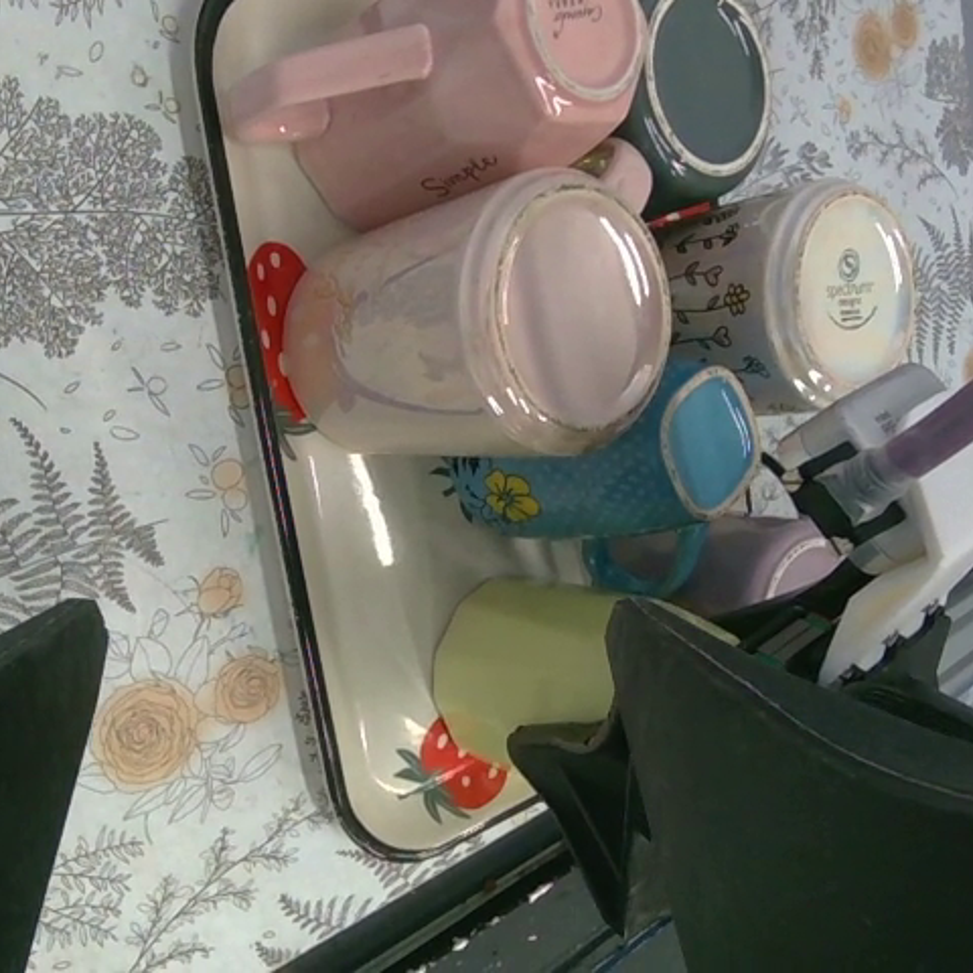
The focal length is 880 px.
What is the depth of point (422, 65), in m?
0.259
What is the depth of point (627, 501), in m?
0.310
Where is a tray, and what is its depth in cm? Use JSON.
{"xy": [384, 556], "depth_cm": 35.9}
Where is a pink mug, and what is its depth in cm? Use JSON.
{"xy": [467, 92], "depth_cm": 25.8}
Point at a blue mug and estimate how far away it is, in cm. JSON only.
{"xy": [669, 475], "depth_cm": 29.5}
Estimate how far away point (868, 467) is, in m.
0.193
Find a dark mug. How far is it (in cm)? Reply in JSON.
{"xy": [694, 126], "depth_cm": 31.7}
